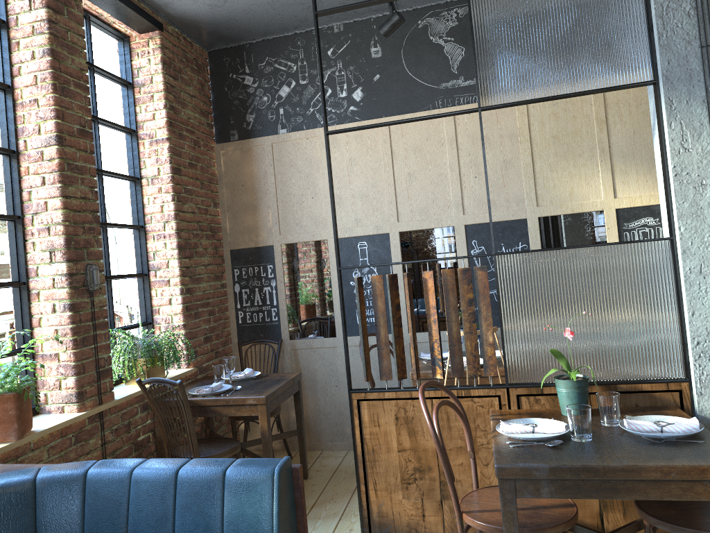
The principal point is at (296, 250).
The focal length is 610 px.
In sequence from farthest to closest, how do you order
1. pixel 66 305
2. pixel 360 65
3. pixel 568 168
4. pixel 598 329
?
1. pixel 360 65
2. pixel 568 168
3. pixel 66 305
4. pixel 598 329

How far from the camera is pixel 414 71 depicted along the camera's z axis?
4615mm

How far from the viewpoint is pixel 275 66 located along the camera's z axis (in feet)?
16.2

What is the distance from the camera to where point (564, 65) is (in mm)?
2703

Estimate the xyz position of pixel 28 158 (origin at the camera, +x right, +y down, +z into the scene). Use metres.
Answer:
(-1.39, -0.48, 3.16)

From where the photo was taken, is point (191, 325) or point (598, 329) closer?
point (598, 329)

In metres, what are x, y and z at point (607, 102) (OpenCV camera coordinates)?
(2.14, -1.03, 4.23)

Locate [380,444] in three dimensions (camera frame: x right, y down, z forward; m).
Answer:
(0.40, 0.92, 2.90)

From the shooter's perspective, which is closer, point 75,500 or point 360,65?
point 75,500

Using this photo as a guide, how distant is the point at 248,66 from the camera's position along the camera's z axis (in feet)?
16.4

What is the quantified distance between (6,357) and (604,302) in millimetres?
2819

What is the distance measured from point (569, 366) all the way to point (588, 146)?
7.45 ft

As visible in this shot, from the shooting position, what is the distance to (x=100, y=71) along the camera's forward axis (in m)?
4.03

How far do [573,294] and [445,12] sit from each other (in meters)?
2.71

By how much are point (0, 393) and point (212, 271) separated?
2.29 m

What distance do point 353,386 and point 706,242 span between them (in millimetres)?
2768

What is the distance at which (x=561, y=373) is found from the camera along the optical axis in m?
2.70

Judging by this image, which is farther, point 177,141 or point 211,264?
point 211,264

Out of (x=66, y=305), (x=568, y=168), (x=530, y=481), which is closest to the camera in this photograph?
(x=530, y=481)

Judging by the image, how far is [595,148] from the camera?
4247 mm

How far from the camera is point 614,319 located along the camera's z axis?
8.68 feet

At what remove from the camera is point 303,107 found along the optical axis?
4861mm

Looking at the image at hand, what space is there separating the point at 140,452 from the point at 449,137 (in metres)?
3.02
